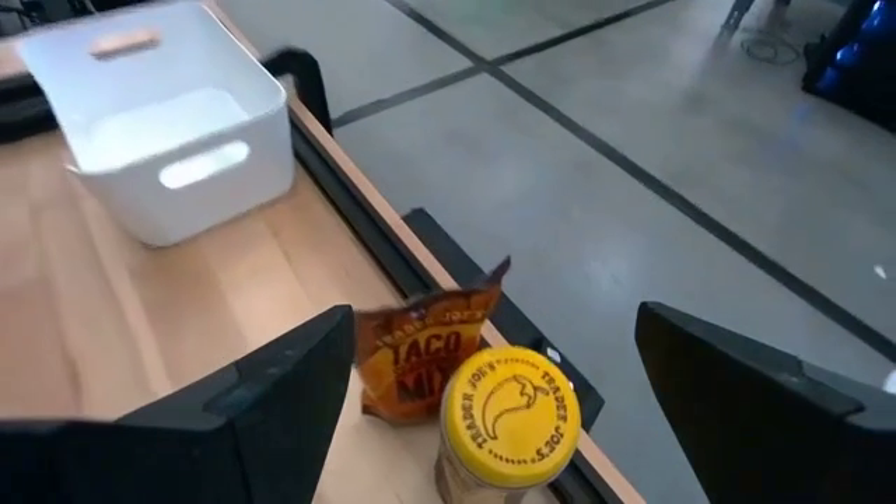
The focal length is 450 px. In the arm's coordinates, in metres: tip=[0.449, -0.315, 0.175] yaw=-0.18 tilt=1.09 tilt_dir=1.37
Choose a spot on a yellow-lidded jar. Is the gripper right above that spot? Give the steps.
Yellow-lidded jar: at (510, 410)
Going straight down, the gripper lands at: (469, 423)
Offset right in the image ~ 0.014 m
Offset up in the image ~ 0.005 m
Image right, in the arm's axes = (cos(yaw), sin(yaw)) = (cos(-0.18), sin(-0.18)) = (0.984, -0.179)
Image up, in the arm's axes = (-sin(yaw), cos(yaw)) = (0.179, 0.984)
Move = offset right * image right + offset up * image up = 0.014 * (0.984, -0.179) + 0.005 * (0.179, 0.984) = (0.015, 0.002) m
Goal = tip + move = (0.449, -0.315) + (0.015, 0.002) = (0.464, -0.313) m
Length of the move = sqrt(0.015**2 + 0.002**2) = 0.015 m
Lined up (within 0.02 m)? 0.015 < 0.02, so yes
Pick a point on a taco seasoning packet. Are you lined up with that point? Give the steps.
Taco seasoning packet: at (419, 349)
Going straight down, the gripper lands at: (469, 423)
Offset right in the image ~ -0.019 m
Offset up in the image ~ 0.043 m
Image right, in the arm's axes = (cos(yaw), sin(yaw)) = (cos(-0.18), sin(-0.18)) = (0.984, -0.179)
Image up, in the arm's axes = (-sin(yaw), cos(yaw)) = (0.179, 0.984)
Move = offset right * image right + offset up * image up = -0.019 * (0.984, -0.179) + 0.043 * (0.179, 0.984) = (-0.011, 0.046) m
Goal = tip + move = (0.449, -0.315) + (-0.011, 0.046) = (0.438, -0.269) m
Length of the move = sqrt((-0.011)**2 + 0.046**2) = 0.047 m
Lined up (within 0.02 m)? 0.047 >= 0.02, so no
